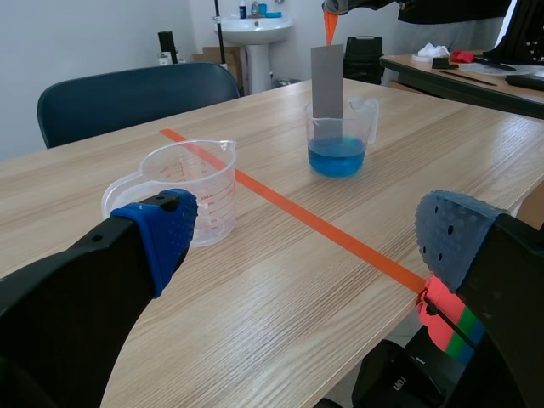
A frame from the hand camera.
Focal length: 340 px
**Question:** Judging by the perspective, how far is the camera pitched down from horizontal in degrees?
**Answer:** 33

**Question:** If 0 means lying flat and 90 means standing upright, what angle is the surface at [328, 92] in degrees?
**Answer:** 88

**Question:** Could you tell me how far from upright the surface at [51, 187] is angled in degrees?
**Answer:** 90

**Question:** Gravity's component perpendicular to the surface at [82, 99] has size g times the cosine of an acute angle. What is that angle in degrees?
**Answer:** 63

